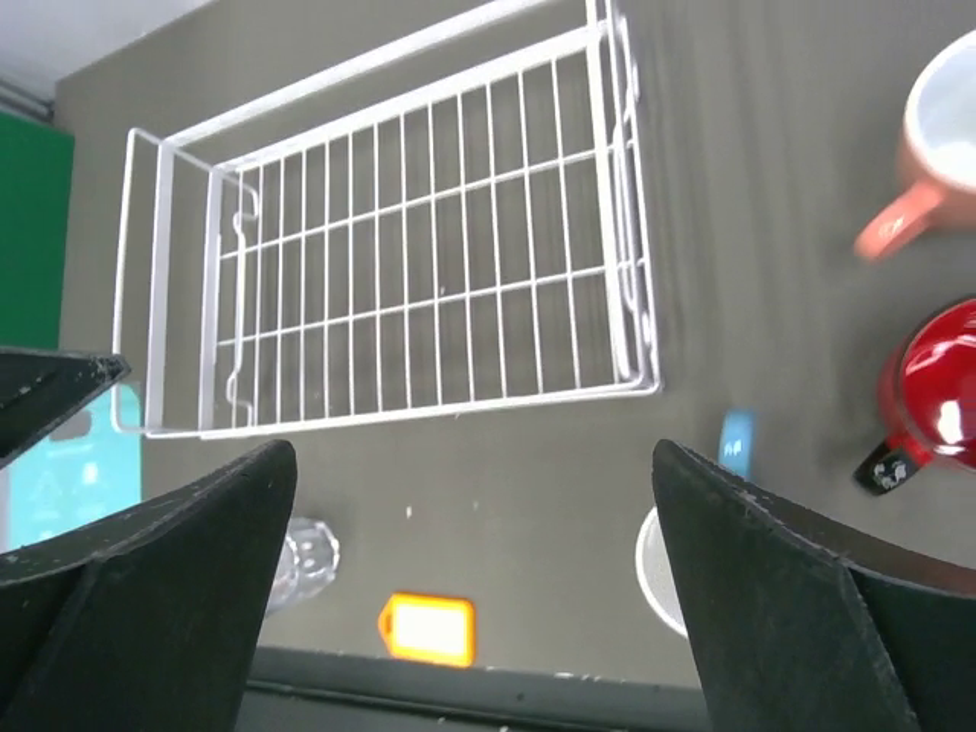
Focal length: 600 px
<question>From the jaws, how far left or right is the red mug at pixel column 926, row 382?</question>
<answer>22.2 cm right.</answer>
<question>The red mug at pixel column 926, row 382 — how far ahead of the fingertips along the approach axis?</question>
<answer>10.3 cm.</answer>
